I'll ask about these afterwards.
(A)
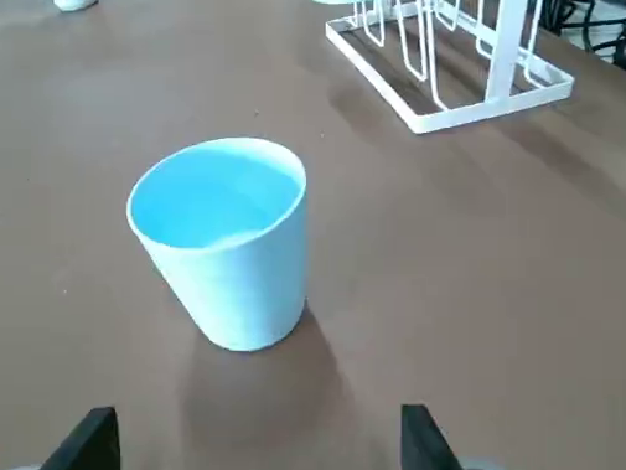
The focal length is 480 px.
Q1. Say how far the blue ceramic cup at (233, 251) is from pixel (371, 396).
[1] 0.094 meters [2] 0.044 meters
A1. [1]

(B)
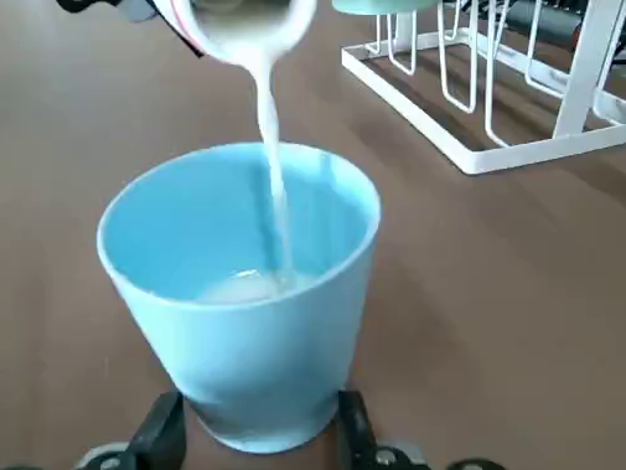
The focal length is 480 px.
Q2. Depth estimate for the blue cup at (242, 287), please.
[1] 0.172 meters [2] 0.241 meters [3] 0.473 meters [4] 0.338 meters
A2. [1]

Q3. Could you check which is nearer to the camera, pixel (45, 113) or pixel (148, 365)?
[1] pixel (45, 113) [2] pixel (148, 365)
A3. [2]

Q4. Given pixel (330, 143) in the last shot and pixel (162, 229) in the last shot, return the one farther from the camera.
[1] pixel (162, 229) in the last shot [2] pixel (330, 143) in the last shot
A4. [2]

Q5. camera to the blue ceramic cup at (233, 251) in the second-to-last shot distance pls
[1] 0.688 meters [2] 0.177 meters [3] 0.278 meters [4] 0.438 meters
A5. [2]

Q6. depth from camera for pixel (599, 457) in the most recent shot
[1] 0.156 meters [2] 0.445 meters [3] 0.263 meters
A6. [1]

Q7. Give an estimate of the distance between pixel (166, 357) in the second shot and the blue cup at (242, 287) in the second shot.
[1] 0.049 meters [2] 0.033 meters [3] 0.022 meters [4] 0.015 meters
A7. [1]

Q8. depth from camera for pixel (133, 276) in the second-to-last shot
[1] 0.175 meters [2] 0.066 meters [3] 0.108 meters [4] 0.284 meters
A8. [4]

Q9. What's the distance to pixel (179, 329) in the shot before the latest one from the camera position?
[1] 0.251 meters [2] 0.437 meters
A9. [1]

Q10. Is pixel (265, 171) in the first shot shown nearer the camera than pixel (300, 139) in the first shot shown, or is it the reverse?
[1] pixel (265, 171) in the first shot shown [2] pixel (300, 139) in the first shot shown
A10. [1]

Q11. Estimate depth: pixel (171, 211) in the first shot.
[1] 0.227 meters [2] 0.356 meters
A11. [1]

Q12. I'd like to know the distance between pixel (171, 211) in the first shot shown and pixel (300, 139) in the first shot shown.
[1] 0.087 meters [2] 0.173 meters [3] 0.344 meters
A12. [2]

